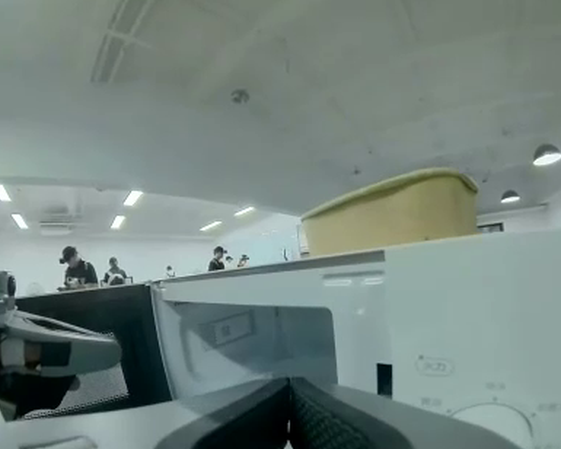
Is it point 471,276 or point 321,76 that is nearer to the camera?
point 471,276

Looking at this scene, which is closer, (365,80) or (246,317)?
(246,317)

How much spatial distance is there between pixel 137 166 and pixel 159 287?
2989 mm

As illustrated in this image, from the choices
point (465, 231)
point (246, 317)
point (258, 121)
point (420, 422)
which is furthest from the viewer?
point (258, 121)

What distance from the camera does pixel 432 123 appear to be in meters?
3.144

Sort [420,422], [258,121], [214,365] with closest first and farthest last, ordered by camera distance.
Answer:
[420,422], [214,365], [258,121]

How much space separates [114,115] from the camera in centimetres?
237.1

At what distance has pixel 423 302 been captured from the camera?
0.264 ft

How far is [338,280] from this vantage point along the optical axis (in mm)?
140

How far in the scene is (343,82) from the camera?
278.7 centimetres

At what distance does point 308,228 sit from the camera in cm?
25.0

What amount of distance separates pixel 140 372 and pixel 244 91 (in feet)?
10.547

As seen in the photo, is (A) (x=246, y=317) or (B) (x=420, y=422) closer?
(B) (x=420, y=422)

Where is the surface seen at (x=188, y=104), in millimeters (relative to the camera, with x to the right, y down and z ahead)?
(-1185, -1605, 2755)

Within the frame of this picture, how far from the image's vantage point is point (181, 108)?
2.746 m

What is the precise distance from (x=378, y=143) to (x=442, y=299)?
4184 mm

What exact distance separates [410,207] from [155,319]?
372 mm

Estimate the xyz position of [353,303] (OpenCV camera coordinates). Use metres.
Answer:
(0.047, 0.050, 0.132)

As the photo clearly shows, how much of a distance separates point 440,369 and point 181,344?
0.371 meters

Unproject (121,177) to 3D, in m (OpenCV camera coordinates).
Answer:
(-1.990, -0.675, 2.544)

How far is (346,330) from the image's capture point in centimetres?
13.3

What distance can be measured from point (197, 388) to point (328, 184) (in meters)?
4.268

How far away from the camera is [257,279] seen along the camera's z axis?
18.6 cm
